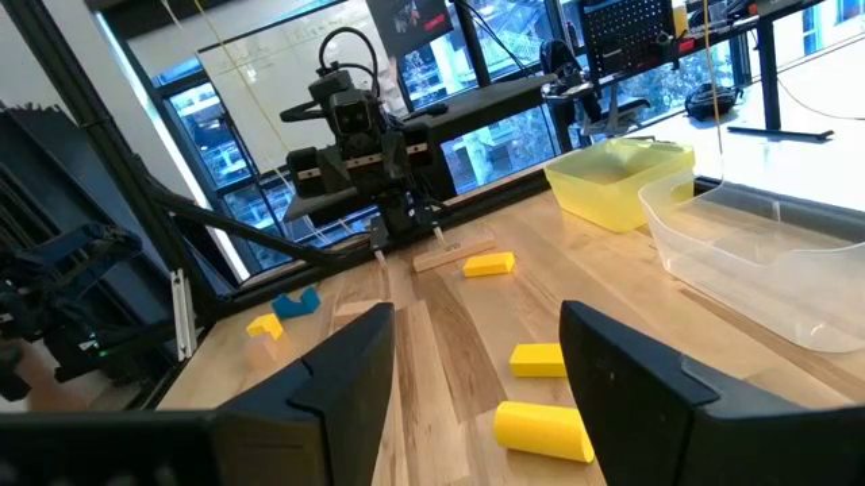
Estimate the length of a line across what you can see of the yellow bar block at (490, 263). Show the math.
True span ≈ 6.6 cm
Edge pixels: (463, 267), (514, 261)
Span in pixels = √((514 - 463)² + (267 - 261)²) = 51 px
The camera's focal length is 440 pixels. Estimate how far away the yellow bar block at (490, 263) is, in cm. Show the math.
Distance = focal length × true span / span in pixels = 440 × 6.6 / 51 = 56.9 cm
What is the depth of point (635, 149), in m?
0.641
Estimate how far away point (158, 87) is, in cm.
289.4
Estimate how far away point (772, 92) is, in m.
2.804
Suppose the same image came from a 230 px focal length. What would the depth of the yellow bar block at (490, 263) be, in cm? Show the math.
Distance = focal length × true span / span in pixels = 230 × 6.6 / 51 = 29.8 cm
